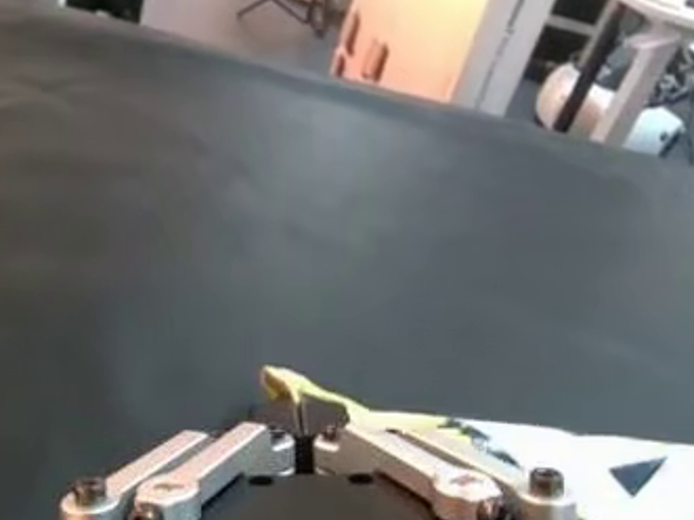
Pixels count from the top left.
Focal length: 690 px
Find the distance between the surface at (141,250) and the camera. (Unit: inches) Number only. 11.3
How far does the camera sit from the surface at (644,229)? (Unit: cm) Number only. 46.8
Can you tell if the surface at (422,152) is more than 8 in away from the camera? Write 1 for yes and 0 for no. 1
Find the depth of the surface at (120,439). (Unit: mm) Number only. 210
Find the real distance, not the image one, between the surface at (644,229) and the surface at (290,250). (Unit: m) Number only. 0.263
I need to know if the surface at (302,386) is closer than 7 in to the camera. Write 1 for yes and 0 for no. 0
